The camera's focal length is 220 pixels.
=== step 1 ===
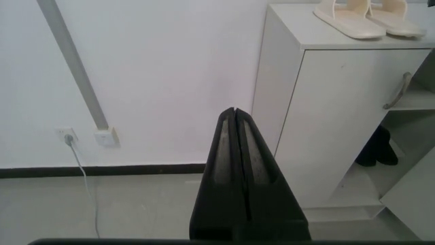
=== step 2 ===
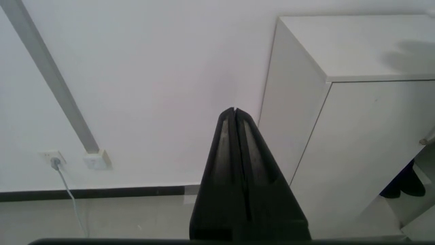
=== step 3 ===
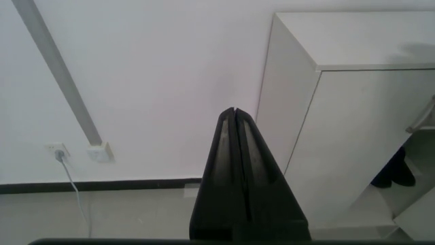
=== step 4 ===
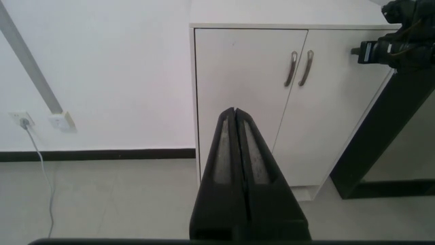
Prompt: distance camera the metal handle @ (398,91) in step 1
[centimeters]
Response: The picture puts the metal handle @ (398,91) in step 1 at a depth of 46.1 centimeters.

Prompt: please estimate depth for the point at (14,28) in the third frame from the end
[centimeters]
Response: Relative to the camera, the point at (14,28) in the third frame from the end sits at a depth of 47.1 centimeters.

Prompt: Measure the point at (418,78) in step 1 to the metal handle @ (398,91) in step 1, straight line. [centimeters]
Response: The 3D distance between the point at (418,78) in step 1 and the metal handle @ (398,91) in step 1 comes to 33.9 centimeters.

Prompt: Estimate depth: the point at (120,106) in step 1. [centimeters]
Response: From where the picture was taken, the point at (120,106) in step 1 is about 77.9 centimeters away.

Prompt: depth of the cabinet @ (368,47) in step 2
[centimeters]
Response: Looking through the camera, the cabinet @ (368,47) in step 2 is about 35.0 centimeters away.

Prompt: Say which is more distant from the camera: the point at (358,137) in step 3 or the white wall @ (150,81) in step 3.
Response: Comparing how far the point at (358,137) in step 3 and the white wall @ (150,81) in step 3 are from the camera, the farther is the white wall @ (150,81) in step 3.

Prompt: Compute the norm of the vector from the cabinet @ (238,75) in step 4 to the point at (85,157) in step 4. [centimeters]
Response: distance from the cabinet @ (238,75) in step 4 to the point at (85,157) in step 4 is roughly 91.5 centimeters

